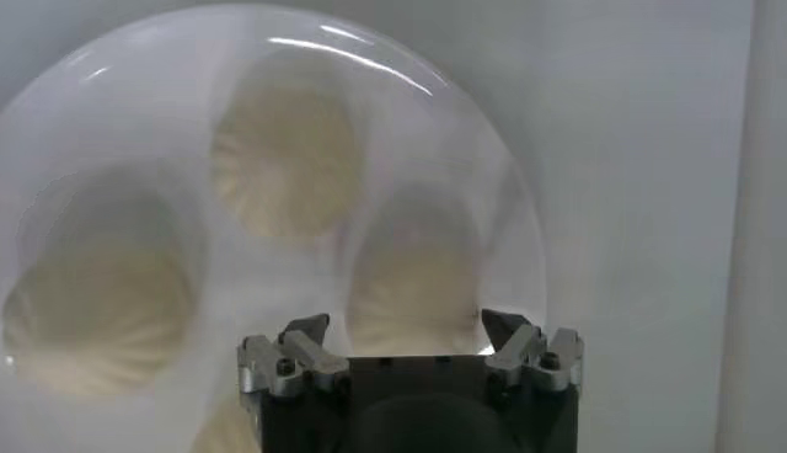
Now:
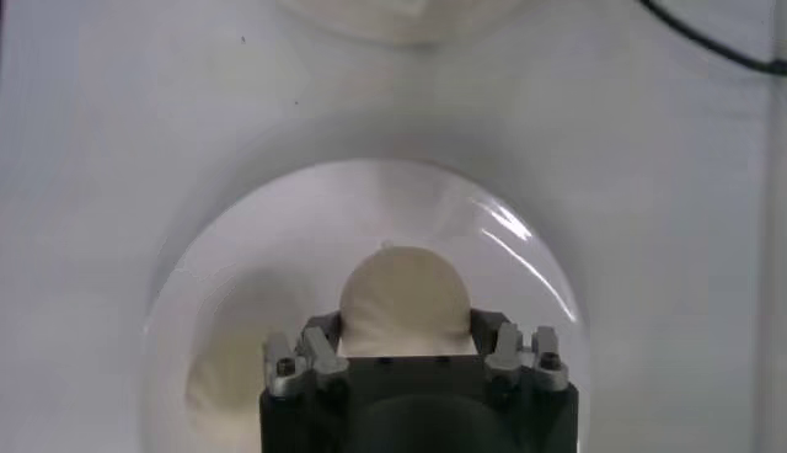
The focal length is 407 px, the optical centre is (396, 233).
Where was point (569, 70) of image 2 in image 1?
out of view
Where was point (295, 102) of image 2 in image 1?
out of view
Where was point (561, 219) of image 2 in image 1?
[503, 93]
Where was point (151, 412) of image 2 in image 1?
out of view
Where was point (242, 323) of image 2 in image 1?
[92, 240]
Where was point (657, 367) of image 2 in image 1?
[619, 267]
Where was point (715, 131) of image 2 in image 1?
out of view
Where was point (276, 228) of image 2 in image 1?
[120, 108]
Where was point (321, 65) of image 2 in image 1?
out of view
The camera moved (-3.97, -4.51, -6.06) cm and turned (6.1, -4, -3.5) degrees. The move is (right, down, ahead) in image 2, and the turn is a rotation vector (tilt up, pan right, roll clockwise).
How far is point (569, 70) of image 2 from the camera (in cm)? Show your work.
Match in image 1: out of view, so can't triangulate
Depth by eye ≈ 32.4 cm
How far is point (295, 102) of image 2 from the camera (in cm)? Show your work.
Match in image 1: out of view, so can't triangulate
Depth by eye ≈ 30.1 cm
